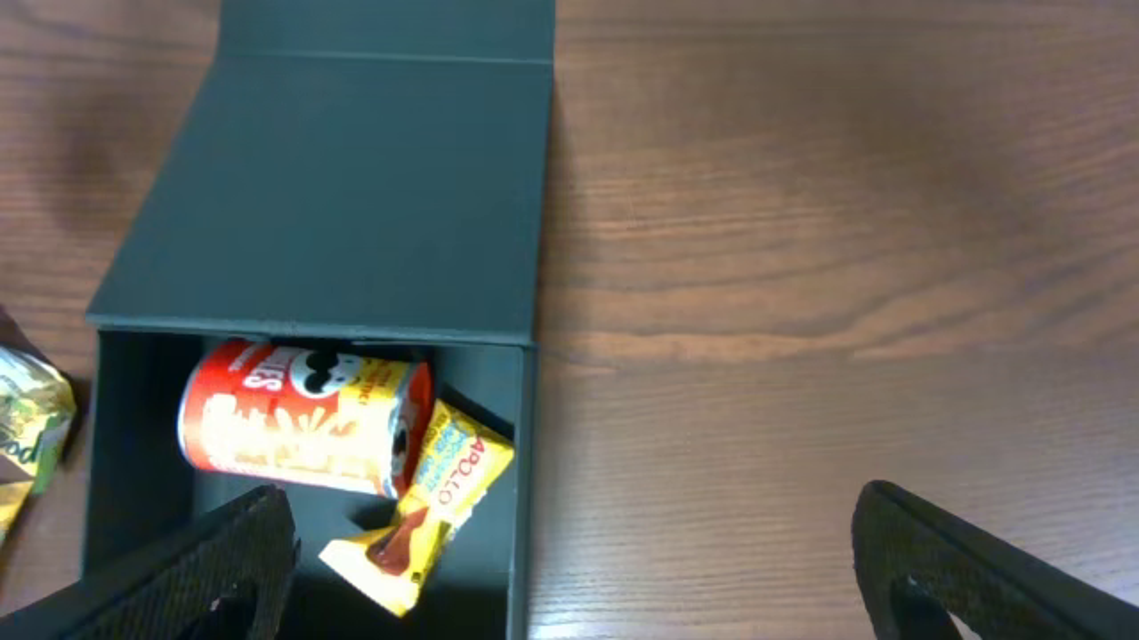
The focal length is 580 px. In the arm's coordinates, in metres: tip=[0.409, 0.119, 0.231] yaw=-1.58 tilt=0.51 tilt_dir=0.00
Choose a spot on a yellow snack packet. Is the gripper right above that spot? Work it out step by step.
Yellow snack packet: at (385, 559)
Where the gripper would land: (569, 410)
Gap right in the picture ≈ -0.096 m
Gap up in the picture ≈ -0.075 m
Picture right, in the arm's axes = (cos(yaw), sin(yaw)) = (cos(-1.58), sin(-1.58)) = (-0.009, -1.000)
Picture up, in the arm's axes = (-sin(yaw), cos(yaw)) = (1.000, -0.009)
Move = gap right × picture right + gap up × picture up = -0.096 × (-0.009, -1.000) + (-0.075) × (1.000, -0.009) = (-0.074, 0.097) m
Target = tip + move = (0.409, 0.119) + (-0.074, 0.097) = (0.335, 0.216) m
Distance to move = √((-0.074)² + 0.097²) = 0.122 m
Lined up (within 0.02 m)? 0.122 ≥ 0.02, so no
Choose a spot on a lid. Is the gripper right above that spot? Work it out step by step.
Lid: at (339, 223)
Where the gripper would land: (569, 410)
Gap right in the picture ≈ -0.114 m
Gap up in the picture ≈ 0.096 m
Picture right, in the arm's axes = (cos(yaw), sin(yaw)) = (cos(-1.58), sin(-1.58)) = (-0.009, -1.000)
Picture up, in the arm's axes = (-sin(yaw), cos(yaw)) = (1.000, -0.009)
Move = gap right × picture right + gap up × picture up = -0.114 × (-0.009, -1.000) + 0.096 × (1.000, -0.009) = (0.097, 0.113) m
Target = tip + move = (0.409, 0.119) + (0.097, 0.113) = (0.506, 0.232) m
Distance to move = √(0.097² + 0.113²) = 0.149 m
Lined up (within 0.02 m)? 0.149 ≥ 0.02, so no
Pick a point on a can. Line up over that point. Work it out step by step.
Can: at (306, 416)
Where the gripper would land: (569, 410)
Gap right in the picture ≈ -0.121 m
Gap up in the picture ≈ 0.003 m
Picture right, in the arm's axes = (cos(yaw), sin(yaw)) = (cos(-1.58), sin(-1.58)) = (-0.009, -1.000)
Picture up, in the arm's axes = (-sin(yaw), cos(yaw)) = (1.000, -0.009)
Move = gap right × picture right + gap up × picture up = -0.121 × (-0.009, -1.000) + 0.003 × (1.000, -0.009) = (0.004, 0.121) m
Target = tip + move = (0.409, 0.119) + (0.004, 0.121) = (0.413, 0.240) m
Distance to move = √(0.004² + 0.121²) = 0.121 m
Lined up before the move (within 0.02 m)? 0.121 ≥ 0.02, so no
